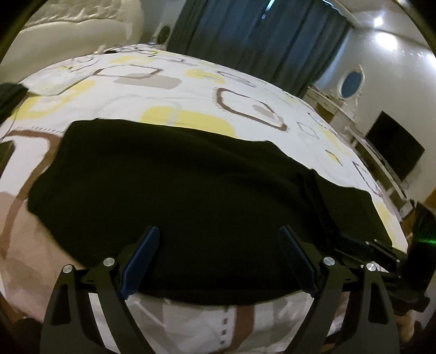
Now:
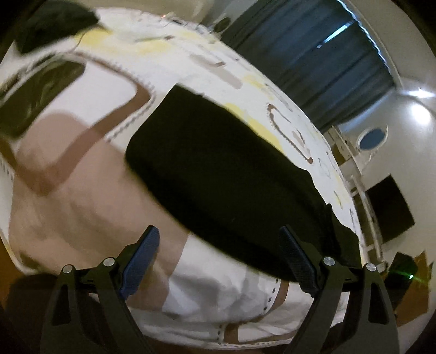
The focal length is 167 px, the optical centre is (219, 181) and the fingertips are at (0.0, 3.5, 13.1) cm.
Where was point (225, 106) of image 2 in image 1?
[141, 115]
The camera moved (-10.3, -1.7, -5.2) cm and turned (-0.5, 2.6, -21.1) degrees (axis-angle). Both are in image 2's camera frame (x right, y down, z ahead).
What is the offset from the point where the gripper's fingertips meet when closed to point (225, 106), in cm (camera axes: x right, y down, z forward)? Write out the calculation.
Same point in image 1: (141, 115)
Lens distortion: too large to triangulate
Depth by eye ≈ 31.9 cm
Right of the camera ≈ 1.3 cm
Down from the camera ≈ -15.5 cm
From the fingertips = (right, down, depth) − fingertips = (1.3, -15.5, 31.9) − (0.0, 3.5, 13.1) = (1.3, -19.0, 18.8) cm
Is that point where the fingertips would close? no
